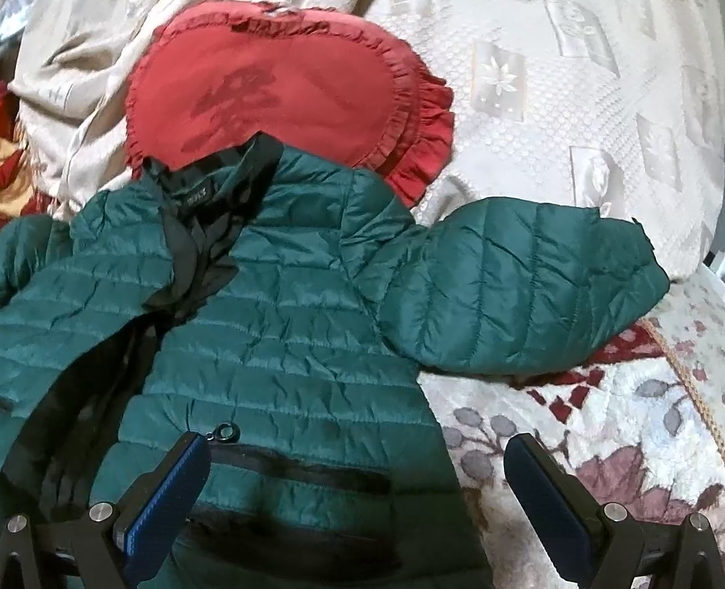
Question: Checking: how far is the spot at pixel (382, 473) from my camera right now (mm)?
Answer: The spot at pixel (382, 473) sits about 195 millimeters away.

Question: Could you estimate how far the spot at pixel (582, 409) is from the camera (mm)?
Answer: The depth is 331 millimeters.

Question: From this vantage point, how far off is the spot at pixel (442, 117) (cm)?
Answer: The camera is 45.0 centimeters from the spot at pixel (442, 117).

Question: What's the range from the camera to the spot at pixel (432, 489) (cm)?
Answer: Around 19.0 centimeters.

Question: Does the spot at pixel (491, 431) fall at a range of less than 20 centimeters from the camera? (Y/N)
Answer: N.

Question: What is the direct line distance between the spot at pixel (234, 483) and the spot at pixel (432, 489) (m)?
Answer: Somewhere around 0.120 meters.

